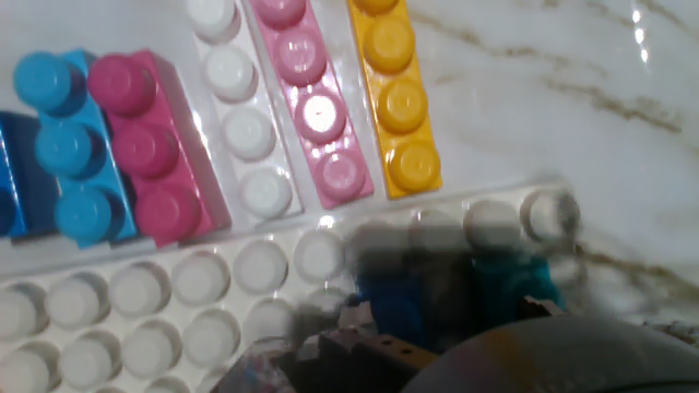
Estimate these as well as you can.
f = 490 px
What depth does the camera see the point at <190, 334> at?
Answer:
approximately 0.264 meters
How far is the point at <424, 235> located from the point at <37, 247>?
Answer:
approximately 0.223 meters
the camera and the point at <406, 250> less than 0.16 meters apart?
Answer:
no
What depth does the camera see the point at <424, 235> at?
Answer:
approximately 0.265 meters
How far is the point at <37, 247> from me, looking through this camera?
Answer:
approximately 0.288 meters
the point at <174, 250> or the point at <25, 75> nearer to camera
Answer:
the point at <25, 75>
what depth is the point at <447, 268> at
Answer:
approximately 0.265 meters
